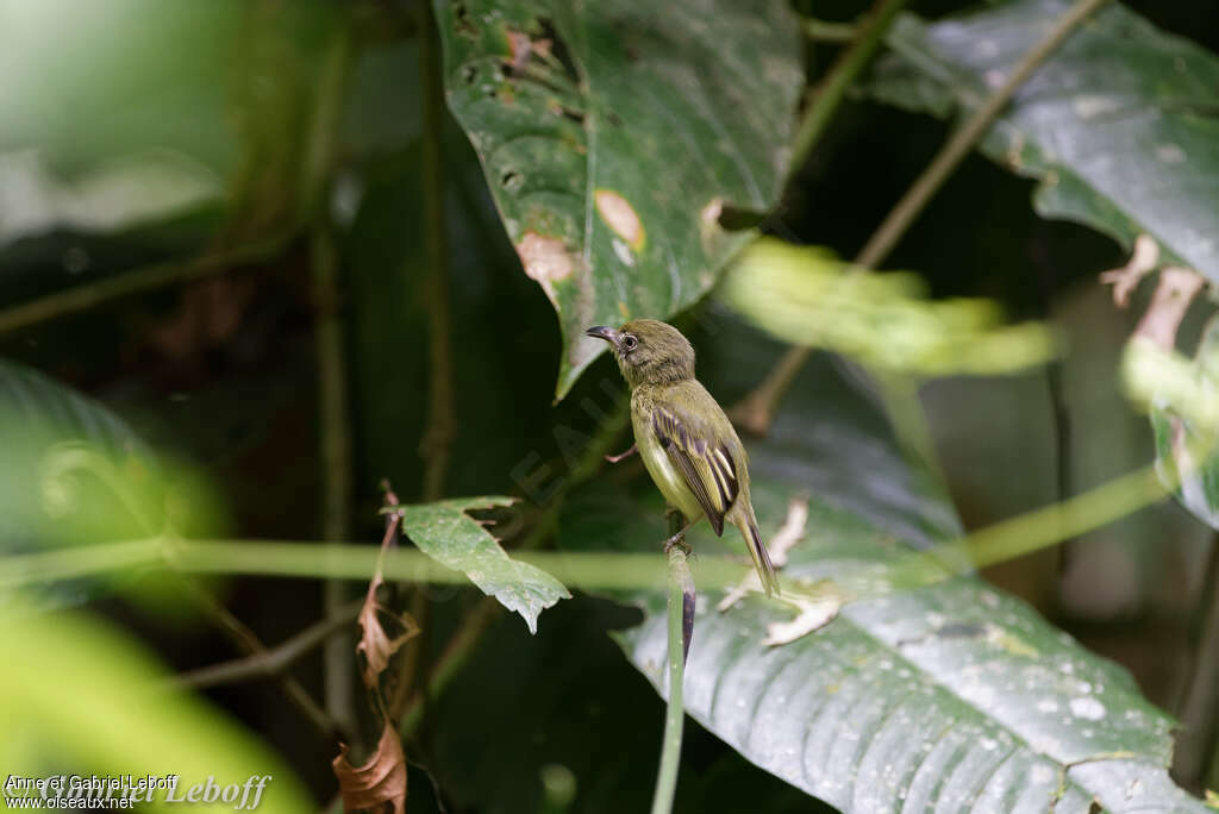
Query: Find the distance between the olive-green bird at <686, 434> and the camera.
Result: 46.3 cm
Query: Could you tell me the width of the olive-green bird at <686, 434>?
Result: 2.9 cm
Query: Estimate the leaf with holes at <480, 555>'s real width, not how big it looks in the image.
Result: 3.0 cm
